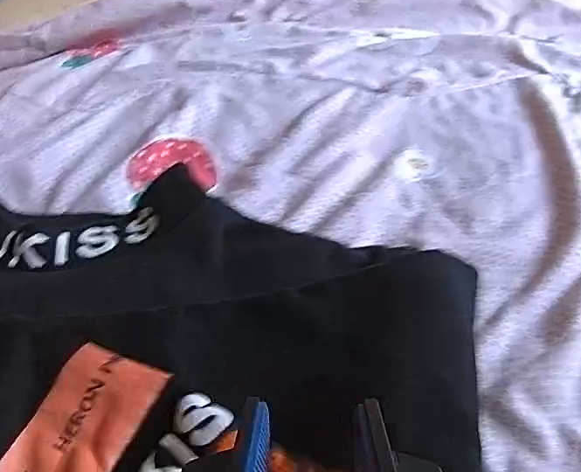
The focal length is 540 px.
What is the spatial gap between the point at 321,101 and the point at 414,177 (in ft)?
0.356

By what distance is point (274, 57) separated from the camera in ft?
1.470

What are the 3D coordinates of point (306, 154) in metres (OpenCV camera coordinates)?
(0.009, -0.050, 0.327)

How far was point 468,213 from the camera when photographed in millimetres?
278

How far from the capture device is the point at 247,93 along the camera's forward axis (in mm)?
397

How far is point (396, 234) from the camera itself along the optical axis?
10.60 inches

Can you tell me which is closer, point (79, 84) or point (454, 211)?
point (454, 211)

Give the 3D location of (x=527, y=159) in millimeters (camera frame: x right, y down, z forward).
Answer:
(148, -50, 313)

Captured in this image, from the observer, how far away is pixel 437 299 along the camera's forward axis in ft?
0.658

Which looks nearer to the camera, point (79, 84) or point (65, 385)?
point (65, 385)

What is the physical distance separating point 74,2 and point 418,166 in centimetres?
67.1

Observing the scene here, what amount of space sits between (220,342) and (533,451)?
0.424 ft

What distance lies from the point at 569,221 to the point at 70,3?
0.767 meters

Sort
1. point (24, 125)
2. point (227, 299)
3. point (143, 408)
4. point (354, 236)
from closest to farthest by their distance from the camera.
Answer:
point (143, 408) < point (227, 299) < point (354, 236) < point (24, 125)

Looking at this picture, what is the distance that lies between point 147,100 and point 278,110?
106 millimetres

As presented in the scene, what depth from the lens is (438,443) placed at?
16.2 cm

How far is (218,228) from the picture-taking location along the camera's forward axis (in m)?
0.255

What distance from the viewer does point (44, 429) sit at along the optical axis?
6.76 inches

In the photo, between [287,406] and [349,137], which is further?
[349,137]

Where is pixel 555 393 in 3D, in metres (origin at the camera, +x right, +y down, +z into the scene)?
(0.107, 0.062, 0.191)

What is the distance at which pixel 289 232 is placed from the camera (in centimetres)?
25.5

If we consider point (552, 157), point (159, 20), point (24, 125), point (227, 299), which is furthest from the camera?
point (159, 20)

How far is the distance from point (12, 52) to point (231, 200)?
352 millimetres
